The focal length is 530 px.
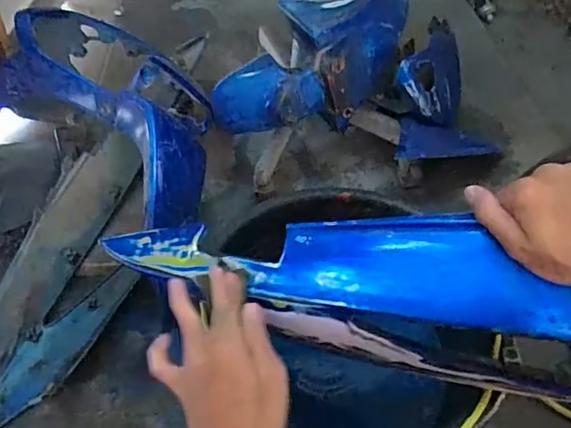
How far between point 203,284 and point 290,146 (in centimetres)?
59.7

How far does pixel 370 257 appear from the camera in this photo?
1.505 feet

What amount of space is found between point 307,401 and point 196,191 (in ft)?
1.166

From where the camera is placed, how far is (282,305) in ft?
1.578

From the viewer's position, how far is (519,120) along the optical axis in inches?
46.79

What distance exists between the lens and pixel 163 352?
467mm

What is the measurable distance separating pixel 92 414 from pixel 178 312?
33.2 centimetres

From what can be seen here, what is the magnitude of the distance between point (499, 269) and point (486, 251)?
17mm

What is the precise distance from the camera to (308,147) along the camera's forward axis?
41.67 inches

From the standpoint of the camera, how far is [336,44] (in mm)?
829

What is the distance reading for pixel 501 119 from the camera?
1.201 m

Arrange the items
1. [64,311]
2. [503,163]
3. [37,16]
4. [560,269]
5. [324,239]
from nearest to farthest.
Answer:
1. [560,269]
2. [324,239]
3. [37,16]
4. [64,311]
5. [503,163]

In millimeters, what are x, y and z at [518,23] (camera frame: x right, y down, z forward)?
(654, -535, 1503)

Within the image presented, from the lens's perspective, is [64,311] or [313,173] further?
[313,173]

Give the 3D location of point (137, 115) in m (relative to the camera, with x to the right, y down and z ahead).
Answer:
(-0.202, -0.134, 0.722)

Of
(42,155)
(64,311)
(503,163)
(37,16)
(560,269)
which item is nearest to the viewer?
(560,269)

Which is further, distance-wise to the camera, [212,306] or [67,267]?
[67,267]

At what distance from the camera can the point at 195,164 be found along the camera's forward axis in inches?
32.00

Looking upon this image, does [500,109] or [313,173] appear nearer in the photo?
[313,173]

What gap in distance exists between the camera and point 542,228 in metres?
0.378

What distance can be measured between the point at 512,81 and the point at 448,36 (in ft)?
1.029

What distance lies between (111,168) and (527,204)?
71.7 cm

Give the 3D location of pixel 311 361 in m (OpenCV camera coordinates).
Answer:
(0.031, 0.177, 0.641)
